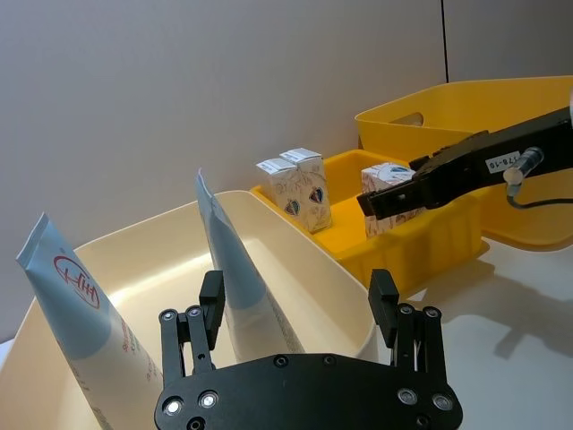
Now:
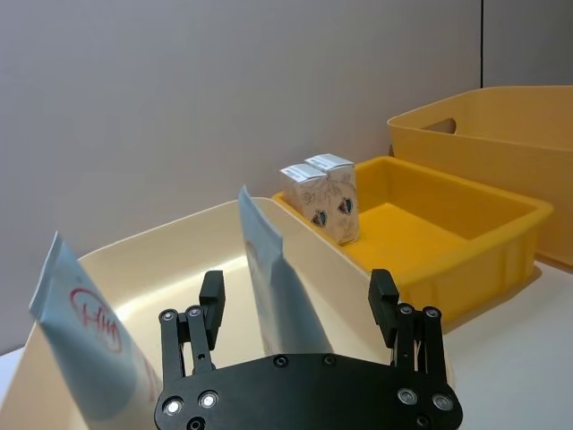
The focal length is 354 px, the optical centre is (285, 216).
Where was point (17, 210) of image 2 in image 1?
[12, 207]
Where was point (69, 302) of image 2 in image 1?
[52, 264]
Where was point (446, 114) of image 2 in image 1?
[413, 108]
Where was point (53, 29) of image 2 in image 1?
[40, 41]
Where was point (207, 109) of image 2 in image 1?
[185, 110]
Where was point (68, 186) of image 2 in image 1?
[58, 184]
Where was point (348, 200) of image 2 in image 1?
[319, 189]
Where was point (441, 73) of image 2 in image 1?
[407, 70]
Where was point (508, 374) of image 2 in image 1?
[450, 333]
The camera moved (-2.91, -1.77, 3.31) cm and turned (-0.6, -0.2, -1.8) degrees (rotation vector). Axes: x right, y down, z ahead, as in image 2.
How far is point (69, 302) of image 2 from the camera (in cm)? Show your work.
Match in image 1: (52, 264)
Lens distortion: small
Without the rotation = (52, 264) rotated by (0.6, 0.2, 1.8) degrees = (53, 253)
Disparity in y = 253 - 302 = -49 px
Pixels from centre = 253 - 216 = 37 px
Depth = (focal length * move down - pixels from centre * move ahead) / disparity = (354 * (-1.77) - 37 * 3.31) / (-49) = (-626.58 - 122.47) / (-49) = -749.05 / (-49) = 15.3 cm
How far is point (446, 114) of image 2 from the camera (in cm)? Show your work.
Match in image 1: (413, 108)
Lens distortion: small
Without the rotation = (413, 108) rotated by (0.6, 0.2, 1.8) degrees = (418, 108)
Disparity in x = 418 - 446 = -28 px
Pixels from centre = 418 - 285 = 133 px
Depth = (focal length * move right - pixels from centre * move ahead) / disparity = (354 * (-2.91) - 133 * 3.31) / (-28) = (-1030.14 - 440.23) / (-28) = -1470.37 / (-28) = 52.5 cm
